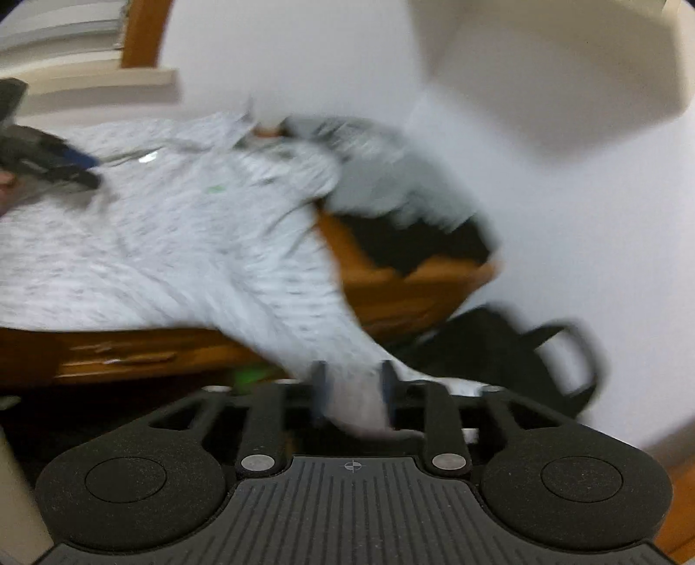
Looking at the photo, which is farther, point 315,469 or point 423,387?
point 423,387

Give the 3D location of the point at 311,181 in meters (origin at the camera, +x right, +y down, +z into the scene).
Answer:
(-0.056, -0.158, 0.434)

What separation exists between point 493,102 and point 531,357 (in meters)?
0.50

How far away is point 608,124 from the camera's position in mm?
356

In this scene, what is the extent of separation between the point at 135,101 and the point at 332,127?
1.315 feet

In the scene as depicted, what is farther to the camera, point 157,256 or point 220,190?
point 220,190

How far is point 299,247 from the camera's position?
360 millimetres

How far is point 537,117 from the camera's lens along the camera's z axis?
0.47 m

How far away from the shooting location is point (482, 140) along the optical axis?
58.3 centimetres

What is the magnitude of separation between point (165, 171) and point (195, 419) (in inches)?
15.46

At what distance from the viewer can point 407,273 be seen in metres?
0.45

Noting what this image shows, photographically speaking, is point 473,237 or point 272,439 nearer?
point 272,439

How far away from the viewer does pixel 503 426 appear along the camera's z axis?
2.68 inches

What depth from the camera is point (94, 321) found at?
0.22 m

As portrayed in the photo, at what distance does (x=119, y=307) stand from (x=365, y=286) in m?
0.29

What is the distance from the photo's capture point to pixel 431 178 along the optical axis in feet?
1.83

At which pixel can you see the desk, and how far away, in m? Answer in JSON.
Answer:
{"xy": [391, 296], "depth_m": 0.471}

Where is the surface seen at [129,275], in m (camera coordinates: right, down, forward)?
(-0.205, -0.018, 0.251)
